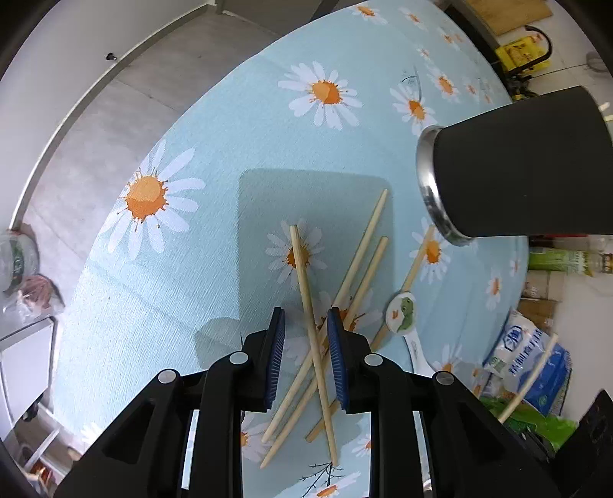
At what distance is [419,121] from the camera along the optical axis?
17.3cm

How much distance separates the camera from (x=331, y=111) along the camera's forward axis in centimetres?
13.8

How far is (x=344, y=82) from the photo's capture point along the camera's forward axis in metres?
0.142

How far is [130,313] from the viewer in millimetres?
96

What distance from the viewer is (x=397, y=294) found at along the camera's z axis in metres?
0.161

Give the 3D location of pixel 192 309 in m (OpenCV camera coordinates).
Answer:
(-0.059, 0.028, 0.110)

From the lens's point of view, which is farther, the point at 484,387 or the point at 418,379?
the point at 484,387

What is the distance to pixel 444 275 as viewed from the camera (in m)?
0.184

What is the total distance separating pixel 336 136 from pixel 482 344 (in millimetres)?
295

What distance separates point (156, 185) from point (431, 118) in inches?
9.31

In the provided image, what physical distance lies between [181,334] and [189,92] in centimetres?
122.0

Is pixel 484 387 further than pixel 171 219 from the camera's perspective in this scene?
Yes

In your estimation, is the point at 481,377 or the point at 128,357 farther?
the point at 481,377

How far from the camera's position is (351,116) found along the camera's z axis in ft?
0.474

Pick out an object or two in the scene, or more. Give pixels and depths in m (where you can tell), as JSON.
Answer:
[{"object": "daisy tablecloth", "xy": [230, 134], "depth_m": 0.115}, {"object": "cup", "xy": [517, 165]}, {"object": "green dinosaur", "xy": [402, 314], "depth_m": 0.152}, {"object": "green package", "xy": [536, 418]}]

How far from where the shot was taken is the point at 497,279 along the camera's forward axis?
23.6 cm

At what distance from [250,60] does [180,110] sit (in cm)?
106.5

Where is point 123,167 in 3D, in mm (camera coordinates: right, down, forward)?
(-811, -393, 755)
